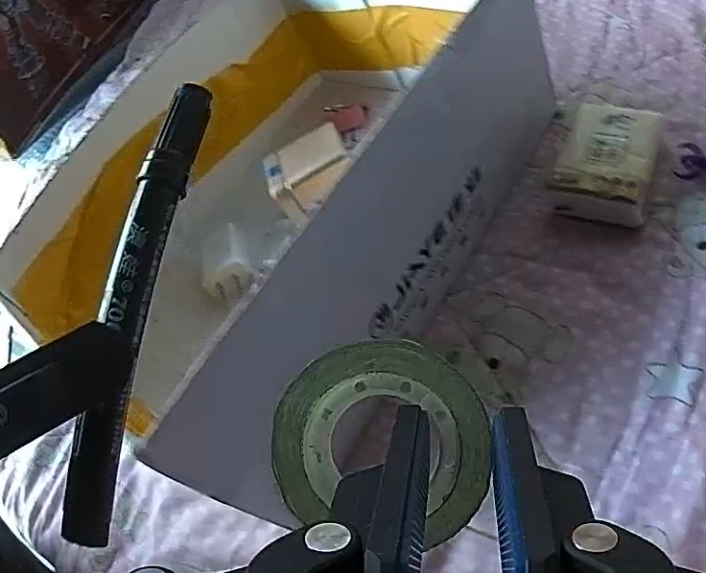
The estimated depth of the surface at (269, 495) from the camera is 24.7 cm.
The picture puts the surface at (165, 454) at a depth of 19.6 cm.
The camera's distance to the surface at (699, 203) comes out to 27.9 cm.
Of the surface at (11, 178) and the surface at (52, 457), the more distant from the viewpoint is the surface at (11, 178).
From the camera's viewpoint, the closer of the surface at (359, 529) and the surface at (370, 353) is the surface at (359, 529).
The vector from the surface at (359, 529) to the surface at (269, 495) has a length of 17.6 cm.
